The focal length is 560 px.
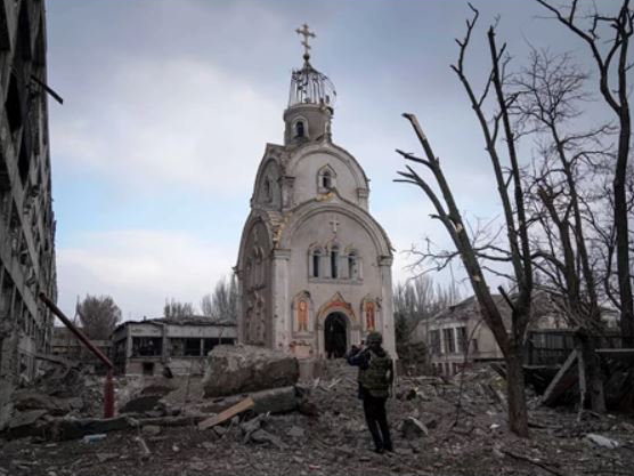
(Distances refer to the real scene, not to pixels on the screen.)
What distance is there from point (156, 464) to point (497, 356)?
38197 millimetres

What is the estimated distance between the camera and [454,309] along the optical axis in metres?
47.3

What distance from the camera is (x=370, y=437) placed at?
9914 mm

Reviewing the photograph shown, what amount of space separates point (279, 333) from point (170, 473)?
55.2 ft

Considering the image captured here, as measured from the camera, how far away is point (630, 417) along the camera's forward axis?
39.8ft

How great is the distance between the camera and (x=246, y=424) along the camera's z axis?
32.8 feet

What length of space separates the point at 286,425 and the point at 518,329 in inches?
187

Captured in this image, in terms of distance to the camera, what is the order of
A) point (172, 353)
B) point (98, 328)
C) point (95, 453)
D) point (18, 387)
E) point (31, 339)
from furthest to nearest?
point (98, 328)
point (172, 353)
point (31, 339)
point (18, 387)
point (95, 453)

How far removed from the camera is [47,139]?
22456 millimetres

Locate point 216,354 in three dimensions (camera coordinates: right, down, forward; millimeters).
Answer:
(-2301, 2654, 12819)

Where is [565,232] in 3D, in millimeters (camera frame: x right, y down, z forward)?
(6269, -145, 14025)

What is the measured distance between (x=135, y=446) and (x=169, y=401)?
4613 millimetres

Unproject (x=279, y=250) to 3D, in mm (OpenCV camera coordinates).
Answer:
(-1635, 553, 24769)

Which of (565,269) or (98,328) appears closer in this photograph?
(565,269)

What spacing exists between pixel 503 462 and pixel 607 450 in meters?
2.30

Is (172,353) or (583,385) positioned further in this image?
(172,353)

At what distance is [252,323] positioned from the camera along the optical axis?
88.0 ft

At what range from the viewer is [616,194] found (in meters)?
14.9

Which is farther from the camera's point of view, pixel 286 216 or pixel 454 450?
pixel 286 216

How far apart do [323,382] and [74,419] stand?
34.5 feet

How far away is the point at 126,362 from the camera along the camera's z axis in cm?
3827

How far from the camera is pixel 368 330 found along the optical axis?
2554 cm

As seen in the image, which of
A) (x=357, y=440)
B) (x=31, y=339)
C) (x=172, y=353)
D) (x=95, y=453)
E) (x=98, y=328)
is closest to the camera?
(x=95, y=453)
